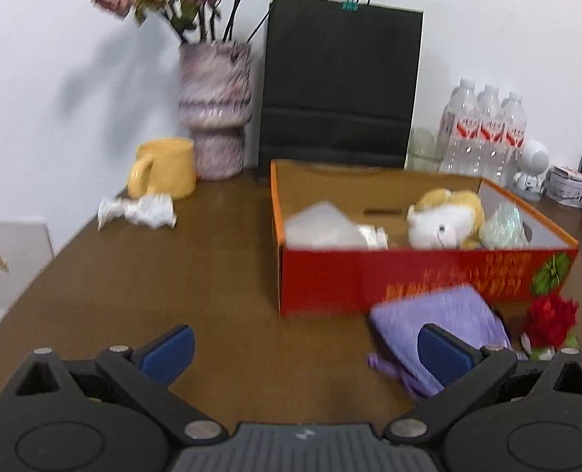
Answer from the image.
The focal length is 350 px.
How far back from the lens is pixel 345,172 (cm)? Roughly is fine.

47 centimeters

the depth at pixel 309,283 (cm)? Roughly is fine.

28 centimeters

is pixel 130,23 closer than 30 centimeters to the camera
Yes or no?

no

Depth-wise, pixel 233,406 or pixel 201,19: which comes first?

pixel 233,406

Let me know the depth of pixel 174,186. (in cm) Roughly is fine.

51 centimeters

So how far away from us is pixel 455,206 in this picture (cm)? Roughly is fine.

39 centimeters

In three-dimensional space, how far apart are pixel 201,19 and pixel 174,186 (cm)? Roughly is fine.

27 centimeters

